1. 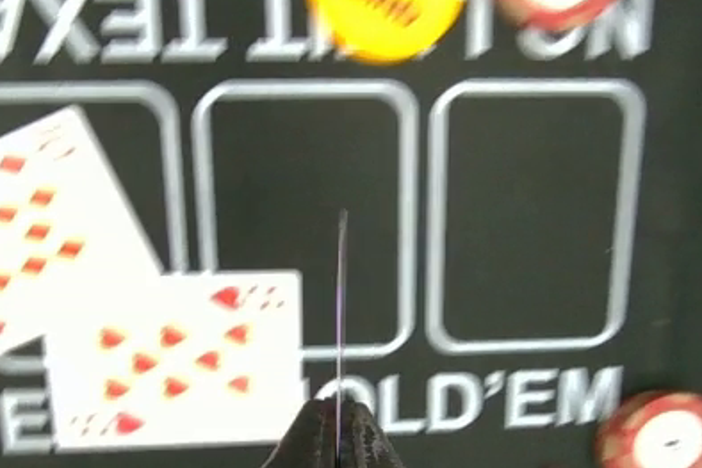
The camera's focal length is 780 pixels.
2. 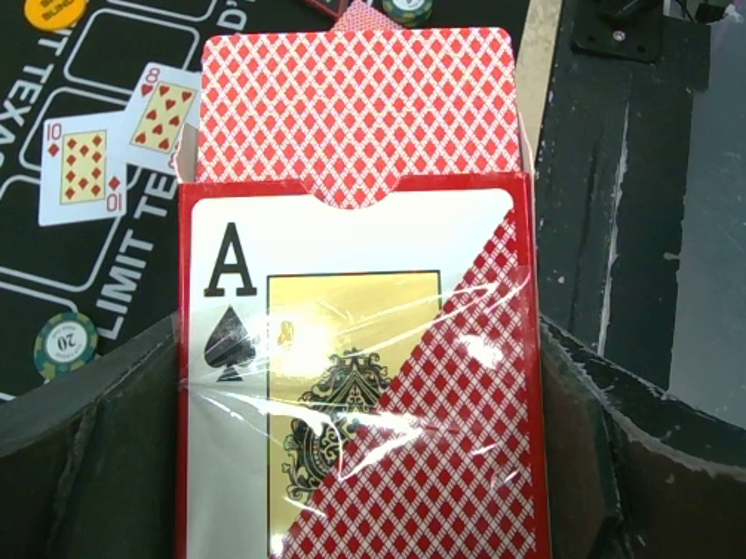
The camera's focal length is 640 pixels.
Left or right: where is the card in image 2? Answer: left
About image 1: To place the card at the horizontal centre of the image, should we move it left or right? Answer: right
